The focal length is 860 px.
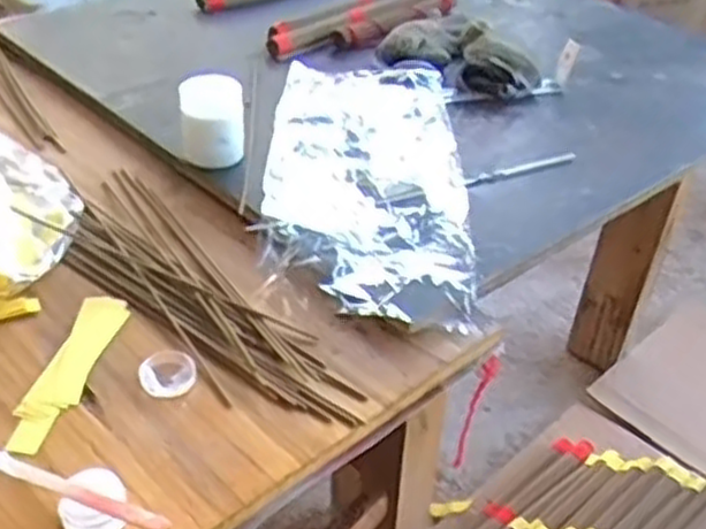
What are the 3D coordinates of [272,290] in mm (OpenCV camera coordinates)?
(-60, 19, 642)

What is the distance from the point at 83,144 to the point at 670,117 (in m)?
0.621

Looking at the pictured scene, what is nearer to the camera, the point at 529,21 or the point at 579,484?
the point at 579,484

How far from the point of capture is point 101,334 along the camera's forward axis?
0.614 m

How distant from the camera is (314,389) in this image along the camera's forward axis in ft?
1.927

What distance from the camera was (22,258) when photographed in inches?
25.63

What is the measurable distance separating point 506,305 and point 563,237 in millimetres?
638

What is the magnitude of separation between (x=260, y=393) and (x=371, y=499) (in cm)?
20.7

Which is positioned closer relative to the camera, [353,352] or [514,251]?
[353,352]

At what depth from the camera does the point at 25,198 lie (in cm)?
70.1

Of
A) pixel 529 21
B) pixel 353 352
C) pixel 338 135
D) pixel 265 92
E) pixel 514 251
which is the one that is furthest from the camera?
pixel 529 21

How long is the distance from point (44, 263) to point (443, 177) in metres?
0.344

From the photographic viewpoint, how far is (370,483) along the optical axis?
72.7 centimetres

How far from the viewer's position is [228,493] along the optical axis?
516 millimetres

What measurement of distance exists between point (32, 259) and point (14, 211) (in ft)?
0.139

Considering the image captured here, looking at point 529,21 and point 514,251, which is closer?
point 514,251

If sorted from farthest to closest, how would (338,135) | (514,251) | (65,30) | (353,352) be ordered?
(65,30)
(338,135)
(514,251)
(353,352)

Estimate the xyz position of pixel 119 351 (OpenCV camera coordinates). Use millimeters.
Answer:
(-166, 62, 606)

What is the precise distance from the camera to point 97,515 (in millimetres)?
474

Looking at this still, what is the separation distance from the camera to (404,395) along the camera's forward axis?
59.0 cm

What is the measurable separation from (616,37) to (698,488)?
0.555 metres

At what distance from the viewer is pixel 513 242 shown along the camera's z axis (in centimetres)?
71.1

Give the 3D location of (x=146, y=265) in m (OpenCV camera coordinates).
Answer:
(-0.163, 0.001, 0.679)
